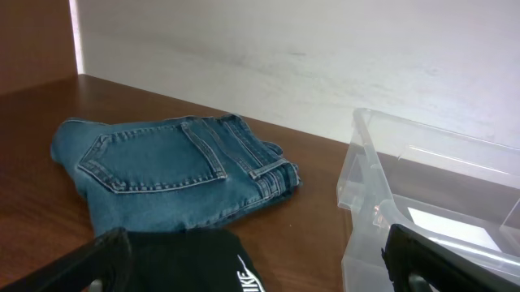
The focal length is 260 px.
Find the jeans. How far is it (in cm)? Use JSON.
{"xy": [175, 174], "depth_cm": 31.2}
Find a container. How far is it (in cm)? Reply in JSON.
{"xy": [428, 178], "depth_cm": 44.6}
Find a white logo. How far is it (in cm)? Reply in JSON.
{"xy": [248, 278], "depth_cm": 23.9}
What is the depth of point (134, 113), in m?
0.548
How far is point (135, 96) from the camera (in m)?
0.621
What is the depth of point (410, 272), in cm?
8.2
